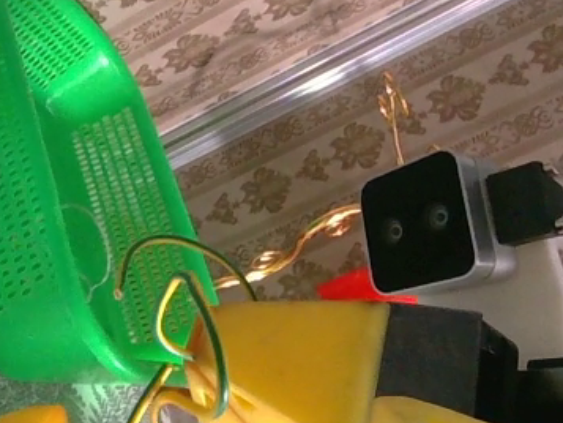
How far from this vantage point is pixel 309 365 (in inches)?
5.03

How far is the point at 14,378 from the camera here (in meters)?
0.376

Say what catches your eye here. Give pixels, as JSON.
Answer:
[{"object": "thin yellow-green cord", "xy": [171, 288]}]

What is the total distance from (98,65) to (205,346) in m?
0.554

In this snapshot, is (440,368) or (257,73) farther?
(257,73)

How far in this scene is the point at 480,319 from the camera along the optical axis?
0.508 feet

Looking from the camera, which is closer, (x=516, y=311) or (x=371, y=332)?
(x=371, y=332)

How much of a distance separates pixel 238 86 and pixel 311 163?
14.3 cm

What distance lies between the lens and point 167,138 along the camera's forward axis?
0.859 meters

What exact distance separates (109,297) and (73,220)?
0.267 feet

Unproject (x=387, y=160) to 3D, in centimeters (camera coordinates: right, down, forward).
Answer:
(13.3, -6.6, 81.0)

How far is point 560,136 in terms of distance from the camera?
767mm

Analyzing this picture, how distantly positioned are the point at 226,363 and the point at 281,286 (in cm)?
67.0

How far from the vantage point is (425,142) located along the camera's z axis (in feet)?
2.638

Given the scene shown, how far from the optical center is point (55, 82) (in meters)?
0.618

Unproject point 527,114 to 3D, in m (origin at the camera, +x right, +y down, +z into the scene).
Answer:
(0.296, -0.118, 0.784)

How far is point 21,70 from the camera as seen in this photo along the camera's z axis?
0.377 m

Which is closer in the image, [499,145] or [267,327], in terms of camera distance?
[267,327]
